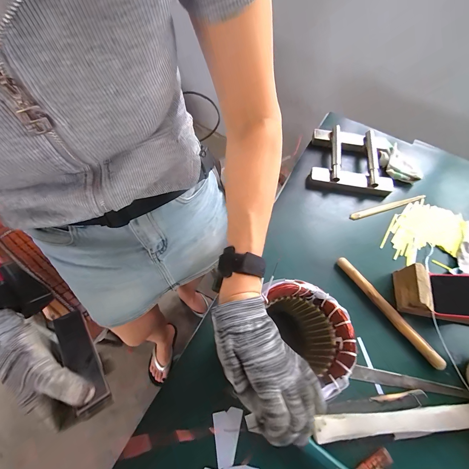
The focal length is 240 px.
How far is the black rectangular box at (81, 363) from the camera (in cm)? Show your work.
Endpoints: (69, 312), (95, 413)
Actual size ≈ 12.1 cm
Size in pixels = √((95 − 69)² + (413 − 312)²) = 104 px
Depth = focal length × actual size ÷ size in pixels = 240 × 12.1 ÷ 104 = 27.9 cm
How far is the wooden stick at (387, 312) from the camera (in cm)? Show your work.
Endpoints: (337, 259), (444, 369)
Actual size ≈ 30.4 cm
Size in pixels = √((444 − 337)² + (369 − 259)²) = 153 px
Depth = focal length × actual size ÷ size in pixels = 240 × 30.4 ÷ 153 = 47.7 cm
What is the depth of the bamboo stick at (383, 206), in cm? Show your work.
Endpoints: (349, 218), (425, 196)
Actual size ≈ 19.3 cm
Size in pixels = √((425 − 349)² + (218 − 196)²) = 79 px
Depth = focal length × actual size ÷ size in pixels = 240 × 19.3 ÷ 79 = 58.6 cm
